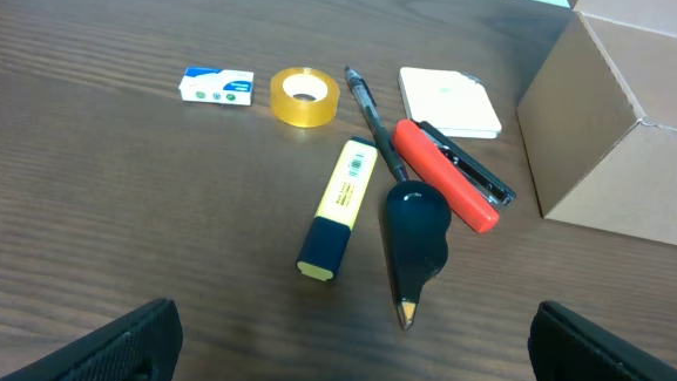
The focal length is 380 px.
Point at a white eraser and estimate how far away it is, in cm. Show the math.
Position in the image: (210, 84)
Opposite edges: (181, 83), (251, 88)
Span in pixels = sqrt((251 - 181)^2 + (88 - 83)^2) = 70 px
Physical span ≈ 5.3 cm
Depth = focal length * physical span / span in pixels = 380 * 5.3 / 70 = 28.8 cm
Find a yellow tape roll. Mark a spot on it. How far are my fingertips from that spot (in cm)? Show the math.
Where the fingertips would meet: pixel (348, 321), depth ≈ 9.5 cm
Yellow tape roll: pixel (304, 88), depth ≈ 31.2 cm
Forward = object depth - fingertip depth = 31.2 - 9.5 = 21.7 cm
Right of the fingertips ≈ -3.8 cm
Down from the fingertips ≈ -11.5 cm
Straight-line distance = sqrt(forward^2 + right^2 + down^2) = sqrt(21.7^2 + (-3.8)^2 + (-11.5)^2) = 24.9 cm
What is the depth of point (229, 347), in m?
0.194
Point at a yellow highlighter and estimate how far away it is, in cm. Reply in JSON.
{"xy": [319, 258], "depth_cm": 21.6}
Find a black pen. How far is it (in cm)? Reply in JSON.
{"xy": [361, 92], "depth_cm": 32.9}
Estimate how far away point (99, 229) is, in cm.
22.0
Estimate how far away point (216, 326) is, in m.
0.199
